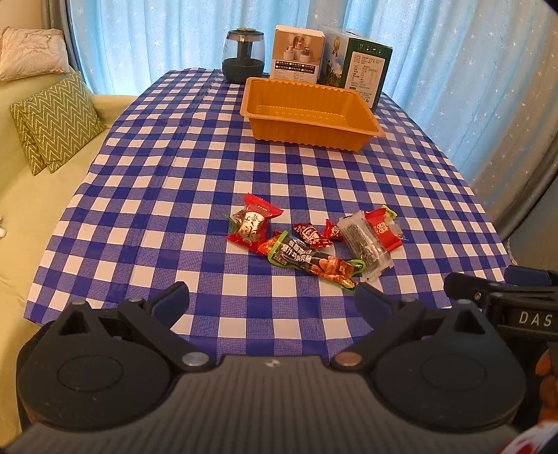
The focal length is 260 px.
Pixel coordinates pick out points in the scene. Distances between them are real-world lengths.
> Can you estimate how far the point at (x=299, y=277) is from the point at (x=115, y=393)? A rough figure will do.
0.28 m
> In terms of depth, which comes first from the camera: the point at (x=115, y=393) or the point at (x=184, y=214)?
the point at (x=115, y=393)
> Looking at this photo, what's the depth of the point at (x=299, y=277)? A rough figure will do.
0.31 m
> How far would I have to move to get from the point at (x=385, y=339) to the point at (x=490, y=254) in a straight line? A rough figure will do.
0.48 m
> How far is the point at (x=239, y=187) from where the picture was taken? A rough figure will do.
0.40 m
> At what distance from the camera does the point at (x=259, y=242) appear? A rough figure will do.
0.32 m
